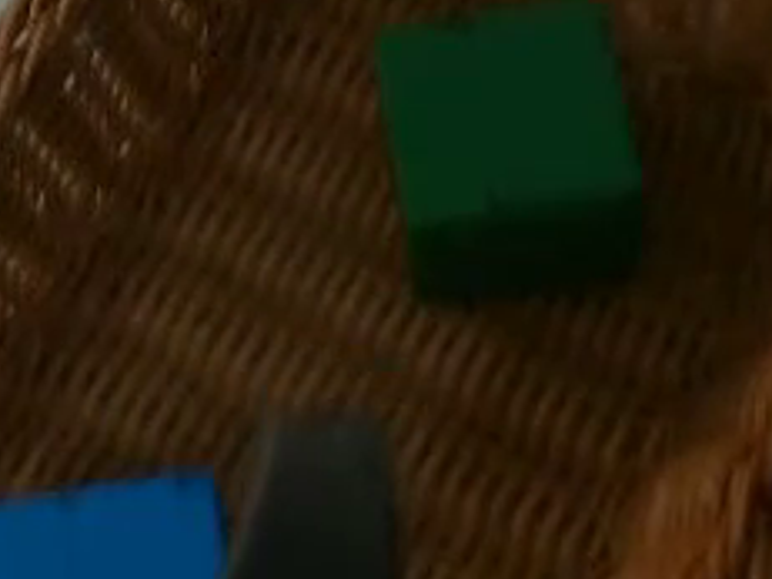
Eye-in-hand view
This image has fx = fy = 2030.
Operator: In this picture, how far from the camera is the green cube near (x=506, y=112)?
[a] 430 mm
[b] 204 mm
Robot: [a]
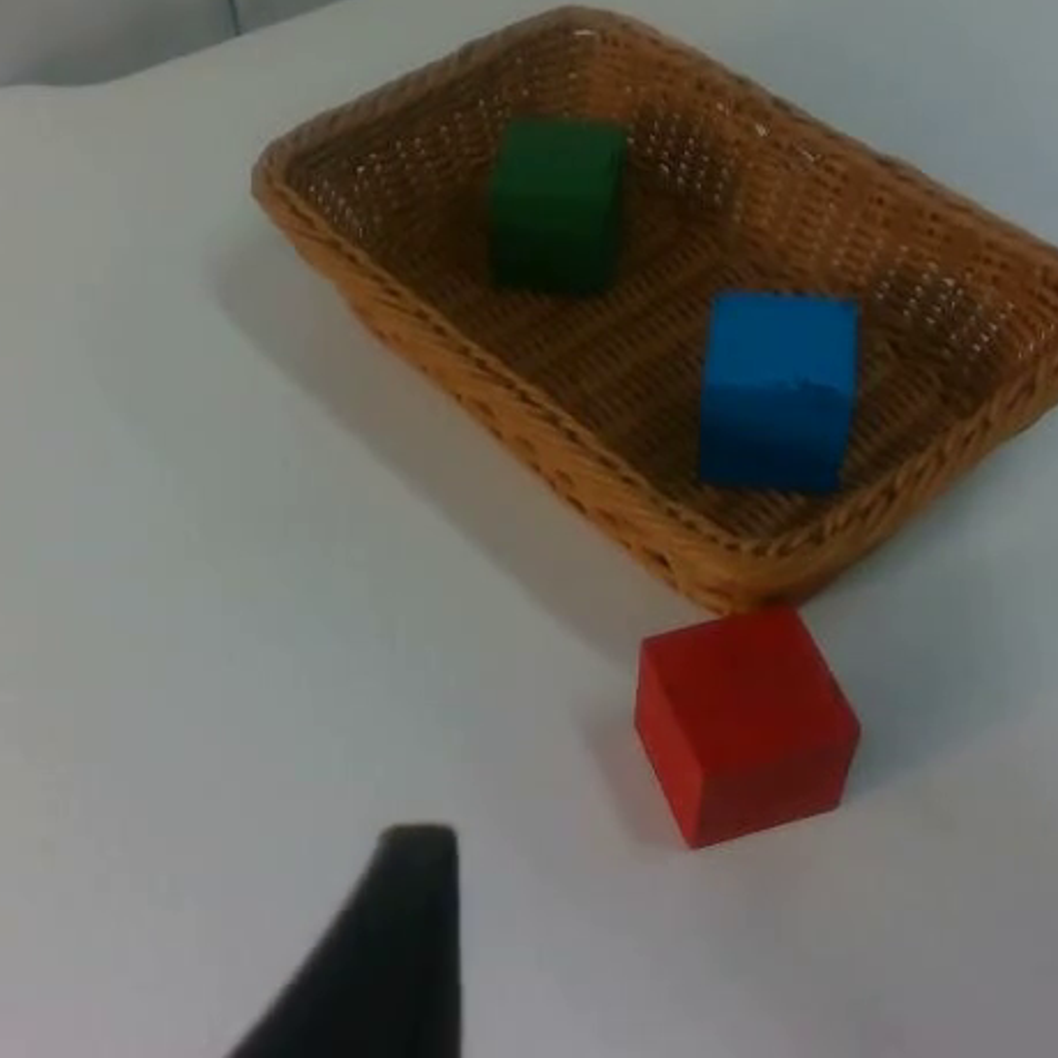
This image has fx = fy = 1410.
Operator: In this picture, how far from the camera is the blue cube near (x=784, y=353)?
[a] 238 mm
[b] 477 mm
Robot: [b]
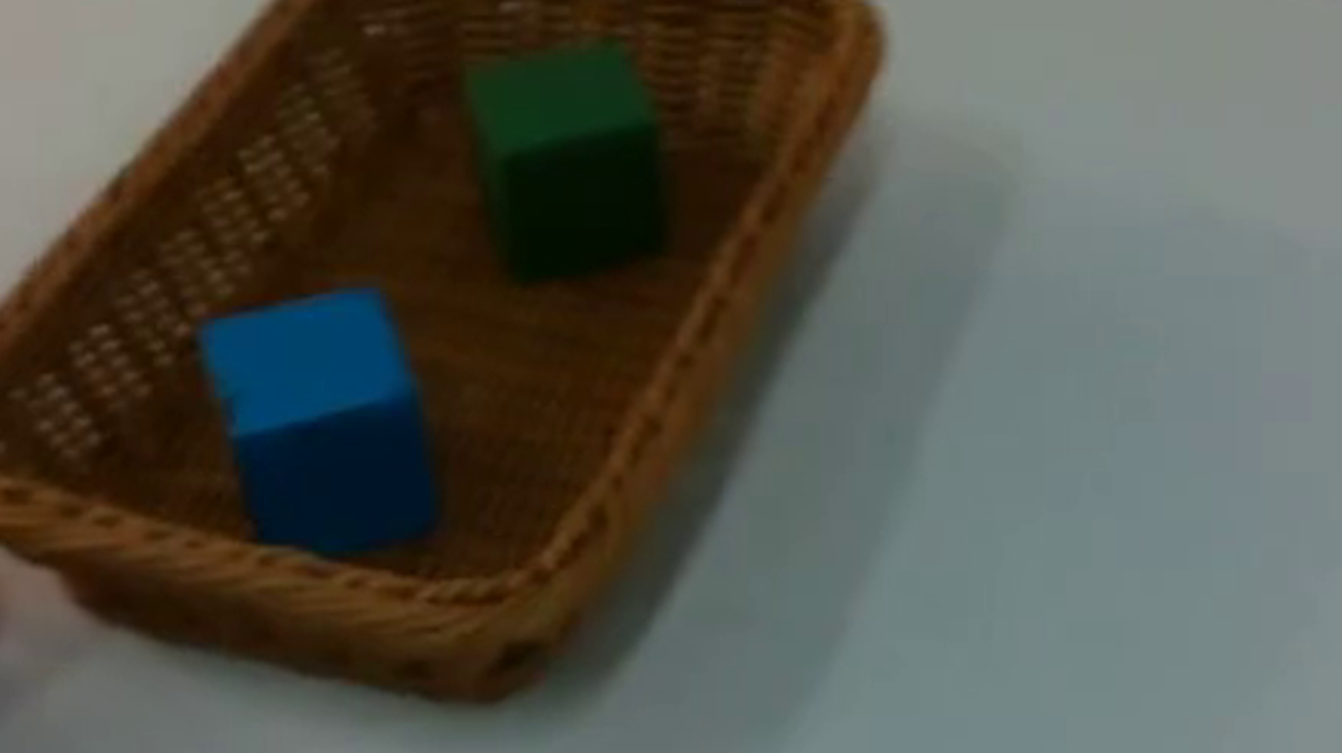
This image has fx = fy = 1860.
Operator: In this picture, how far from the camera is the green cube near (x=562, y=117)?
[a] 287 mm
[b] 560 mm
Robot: [b]
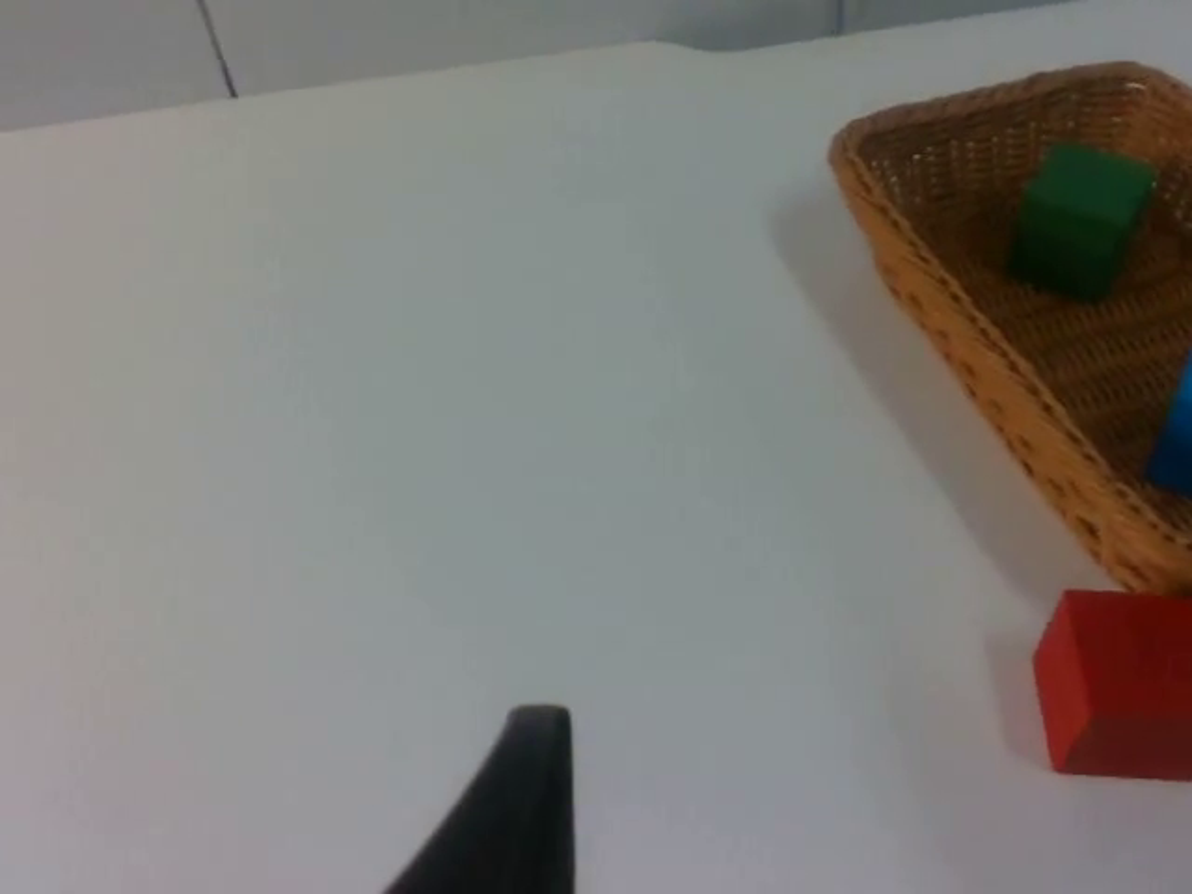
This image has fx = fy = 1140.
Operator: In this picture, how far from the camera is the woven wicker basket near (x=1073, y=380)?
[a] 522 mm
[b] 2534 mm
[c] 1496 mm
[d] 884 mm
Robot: [a]
